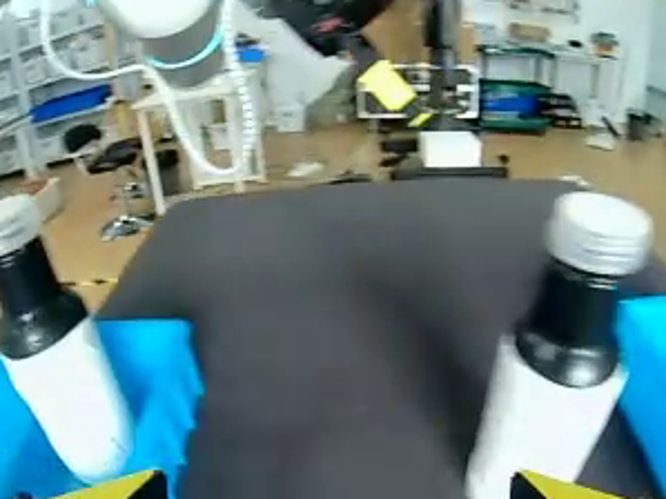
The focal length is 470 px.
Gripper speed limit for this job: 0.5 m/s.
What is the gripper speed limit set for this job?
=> The gripper speed limit is 0.5 m/s.
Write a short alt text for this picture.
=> Two dark bottles with white labels in a workshop
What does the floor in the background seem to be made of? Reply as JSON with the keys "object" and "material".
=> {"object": "floor", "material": "wood or wood-look flooring"}
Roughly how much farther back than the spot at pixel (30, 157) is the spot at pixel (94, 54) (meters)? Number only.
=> 0.6
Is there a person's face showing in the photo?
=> No, no face is visible.
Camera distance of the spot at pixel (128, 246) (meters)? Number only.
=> 2.3
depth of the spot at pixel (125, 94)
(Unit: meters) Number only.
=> 4.0
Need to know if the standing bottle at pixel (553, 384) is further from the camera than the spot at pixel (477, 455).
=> no
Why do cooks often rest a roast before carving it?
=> So it keeps more of its juices
